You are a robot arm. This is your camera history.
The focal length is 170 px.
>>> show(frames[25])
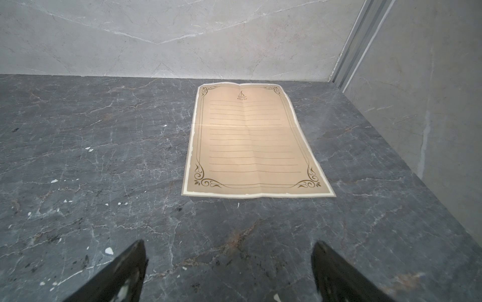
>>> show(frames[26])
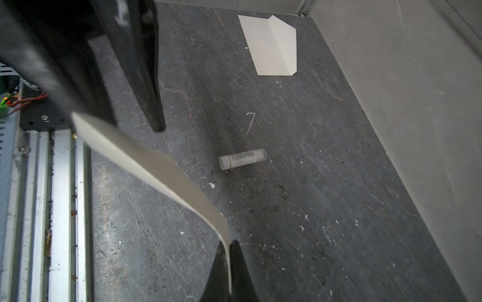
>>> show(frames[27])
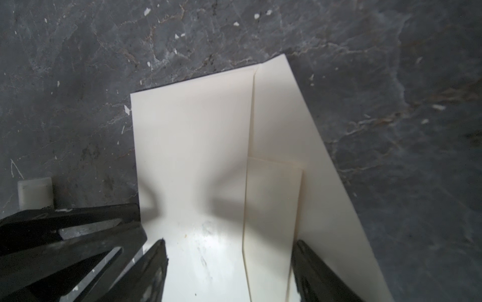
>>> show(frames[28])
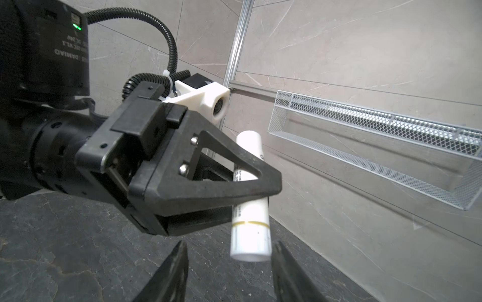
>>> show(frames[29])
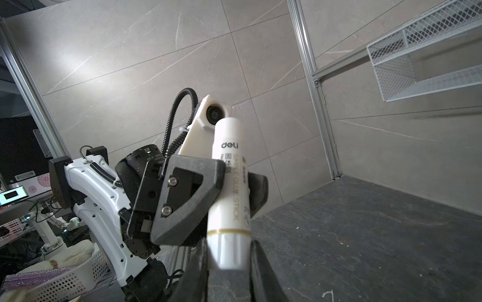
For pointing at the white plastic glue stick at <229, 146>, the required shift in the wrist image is up.
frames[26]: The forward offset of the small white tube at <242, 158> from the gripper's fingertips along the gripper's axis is 23 cm.
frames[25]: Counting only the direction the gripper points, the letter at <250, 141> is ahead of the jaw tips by 18 cm.
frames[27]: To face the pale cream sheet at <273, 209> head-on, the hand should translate 3 cm right and 1 cm up.
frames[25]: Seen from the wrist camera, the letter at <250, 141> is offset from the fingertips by 4 cm right.
